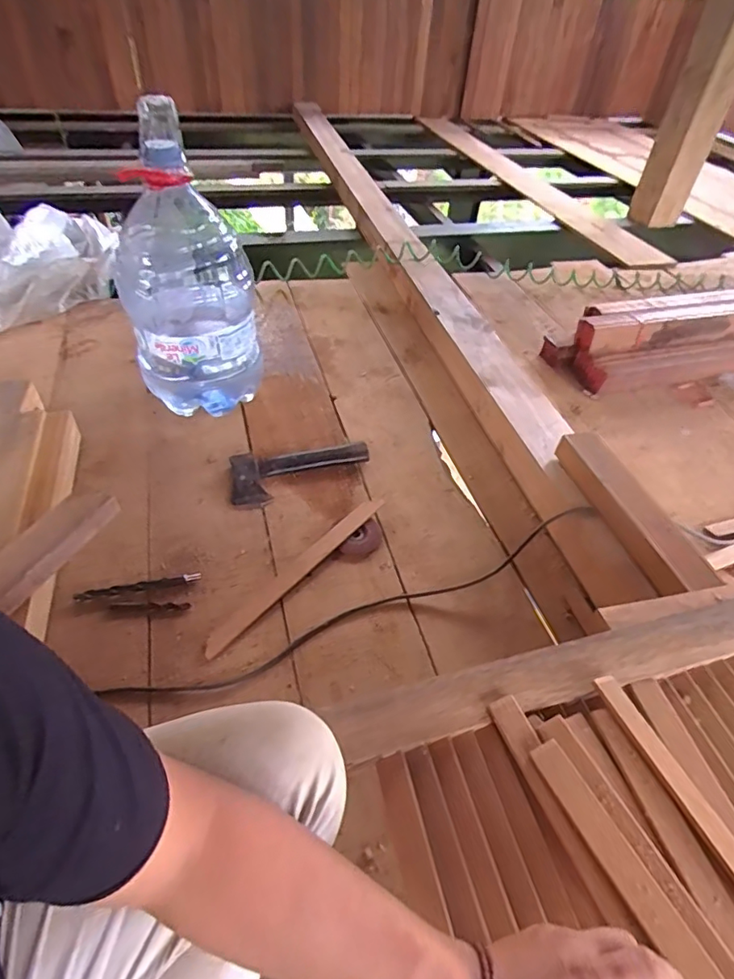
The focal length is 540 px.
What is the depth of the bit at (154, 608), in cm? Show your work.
Edge pixels: (108, 606), (190, 608)
True span ≈ 12.1 cm
Span in pixels = √((190 − 108)² + (608 − 606)²) = 82 px
Distance = focal length × true span / span in pixels = 540 × 12.1 / 82 = 79.7 cm
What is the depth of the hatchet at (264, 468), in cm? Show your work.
Edge pixels: (229, 475), (369, 459)
True span ≈ 26.1 cm
Span in pixels = √((369 − 229)² + (475 − 459)²) = 141 px
Distance = focal length × true span / span in pixels = 540 × 26.1 / 141 = 100.0 cm
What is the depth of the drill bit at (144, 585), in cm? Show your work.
Edge pixels: (73, 597), (200, 578)
True span ≈ 19.4 cm
Span in pixels = √((200 − 73)² + (597 − 578)²) = 128 px
Distance = focal length × true span / span in pixels = 540 × 19.4 / 128 = 81.8 cm
